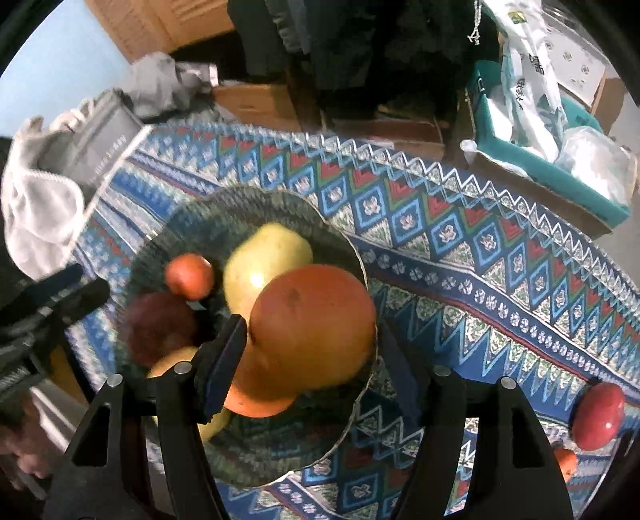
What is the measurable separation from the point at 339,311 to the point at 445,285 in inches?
3.99

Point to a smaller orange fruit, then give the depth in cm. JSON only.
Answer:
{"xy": [256, 404], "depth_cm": 13.0}

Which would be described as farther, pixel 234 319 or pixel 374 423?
pixel 374 423

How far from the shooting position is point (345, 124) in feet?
1.959

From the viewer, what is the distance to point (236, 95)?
2.128 feet

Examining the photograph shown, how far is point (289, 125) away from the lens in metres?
0.691

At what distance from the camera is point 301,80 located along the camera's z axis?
558mm

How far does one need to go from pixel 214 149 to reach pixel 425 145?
1.464ft

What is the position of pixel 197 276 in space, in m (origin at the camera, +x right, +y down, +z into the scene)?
(-0.098, 0.015, 0.200)

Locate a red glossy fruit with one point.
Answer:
[598,416]

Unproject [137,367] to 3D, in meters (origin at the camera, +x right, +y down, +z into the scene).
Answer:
(-0.162, 0.102, 0.173)

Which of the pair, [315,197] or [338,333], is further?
[315,197]

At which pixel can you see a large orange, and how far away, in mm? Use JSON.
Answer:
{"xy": [316, 326], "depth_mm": 103}

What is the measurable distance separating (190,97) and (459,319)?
0.830 metres

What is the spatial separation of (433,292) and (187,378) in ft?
0.532

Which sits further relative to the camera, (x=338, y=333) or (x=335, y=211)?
(x=335, y=211)

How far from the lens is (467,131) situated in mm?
305

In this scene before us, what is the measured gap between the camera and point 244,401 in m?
0.129

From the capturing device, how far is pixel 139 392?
6.0cm

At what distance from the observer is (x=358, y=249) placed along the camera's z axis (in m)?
0.203
